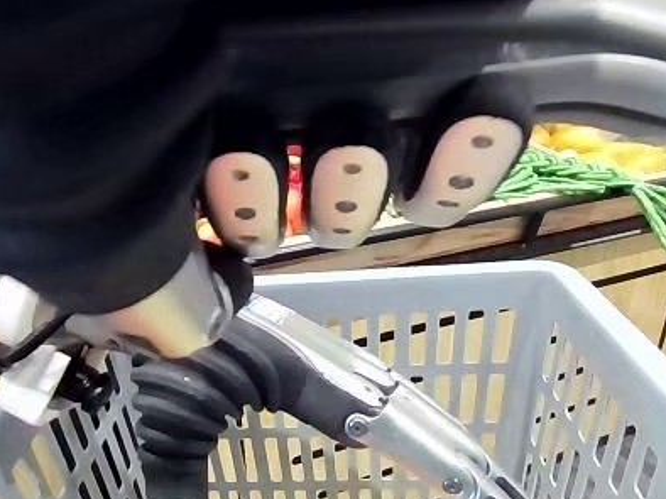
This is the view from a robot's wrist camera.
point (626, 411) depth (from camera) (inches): 9.6
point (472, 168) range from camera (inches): 3.6
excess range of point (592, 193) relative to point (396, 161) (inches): 29.3
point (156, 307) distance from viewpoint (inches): 3.5
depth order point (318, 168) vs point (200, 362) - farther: point (200, 362)
